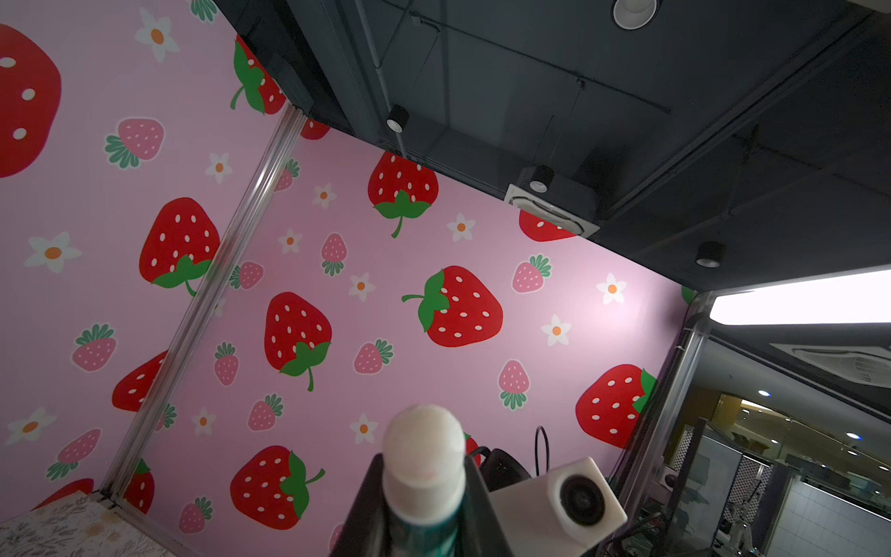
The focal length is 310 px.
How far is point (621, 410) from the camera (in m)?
0.631
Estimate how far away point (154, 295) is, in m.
0.641
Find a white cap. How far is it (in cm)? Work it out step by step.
Location: (425, 445)
Edge pixels: (384, 464), (463, 464)
Apparent span = 463 - 384 = 79 px
True span: about 1.7 cm
Distance from the camera = focal length * true span / apparent span = 310 * 1.7 / 79 = 6.7 cm
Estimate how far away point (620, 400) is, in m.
0.633
